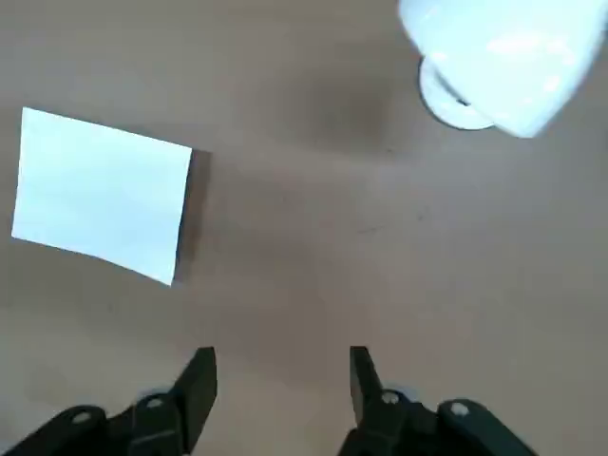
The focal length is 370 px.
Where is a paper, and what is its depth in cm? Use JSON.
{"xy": [100, 190], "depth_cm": 57.1}
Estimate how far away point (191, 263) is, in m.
0.574
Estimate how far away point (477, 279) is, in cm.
51.2
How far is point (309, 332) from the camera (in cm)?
56.2
